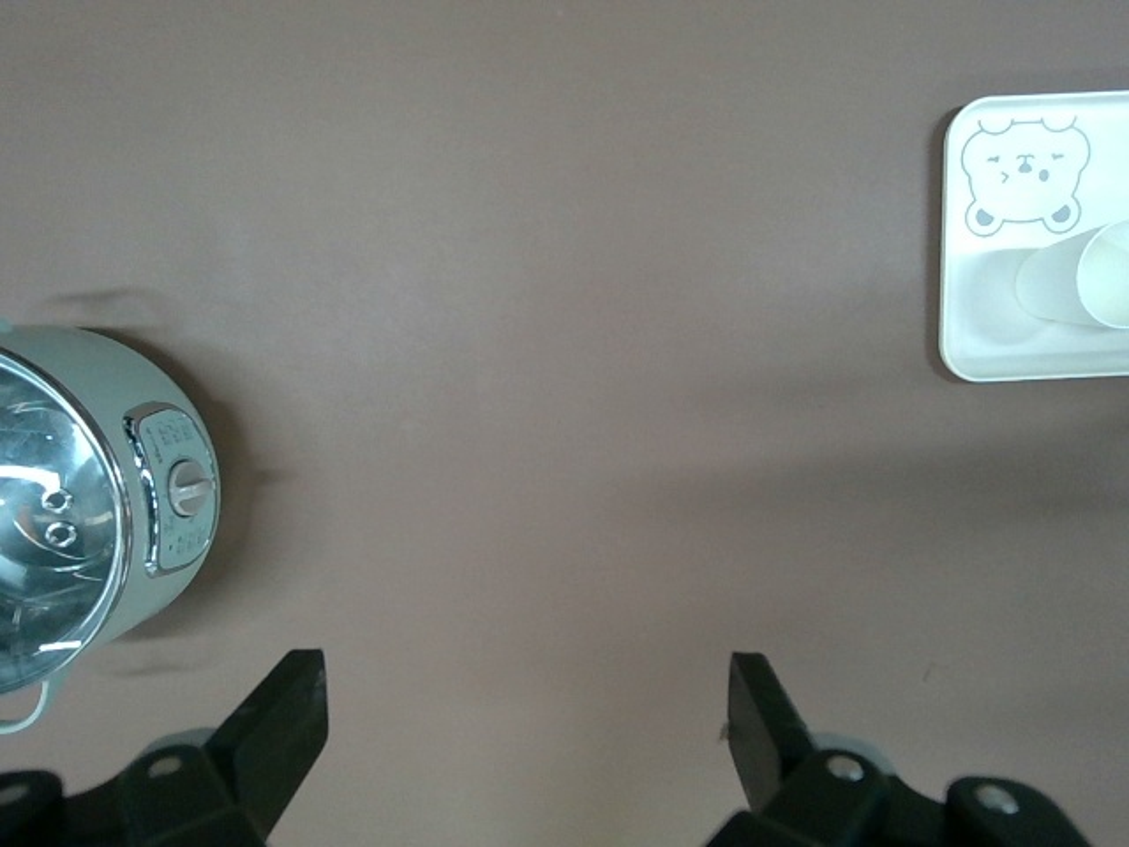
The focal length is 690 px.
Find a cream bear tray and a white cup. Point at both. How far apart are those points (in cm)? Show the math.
Cream bear tray: at (1036, 166), depth ≈ 54.0 cm
White cup: at (1071, 281), depth ≈ 47.7 cm
Difference across the image ≈ 10.7 cm
Depth difference = 54.0 − 47.7 = 6.3 cm
Straight-line distance = √(difference across the image² + depth difference²) = √(10.7² + 6.3²) = 12.4 cm
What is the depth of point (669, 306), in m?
0.554
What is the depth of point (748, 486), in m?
0.574
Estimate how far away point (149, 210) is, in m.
0.539
